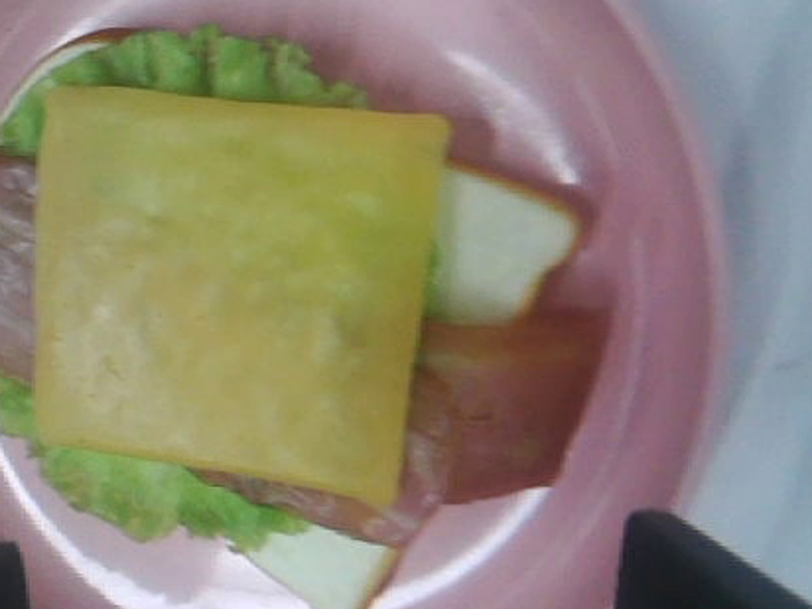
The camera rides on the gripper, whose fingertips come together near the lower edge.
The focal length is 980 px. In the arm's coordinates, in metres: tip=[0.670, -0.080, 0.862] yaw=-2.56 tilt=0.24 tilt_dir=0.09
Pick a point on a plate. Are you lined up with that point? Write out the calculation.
Plate: at (468, 14)
Going straight down, the gripper lands at: (381, 398)
Offset right in the image ≈ 0.012 m
Offset up in the image ≈ 0.076 m
Image right, in the arm's axes = (cos(yaw), sin(yaw)) = (cos(-2.56), sin(-2.56)) = (-0.836, -0.549)
Image up, in the arm's axes = (-sin(yaw), cos(yaw)) = (0.549, -0.836)
Move = offset right × image right + offset up × image up = 0.012 × (-0.836, -0.549) + 0.076 × (0.549, -0.836) = (0.032, -0.070) m
Target = tip + move = (0.670, -0.080) + (0.032, -0.070) = (0.702, -0.150) m
Distance to move = √(0.032² + (-0.070)²) = 0.077 m
Lined up (within 0.02 m)? 0.077 ≥ 0.02, so no
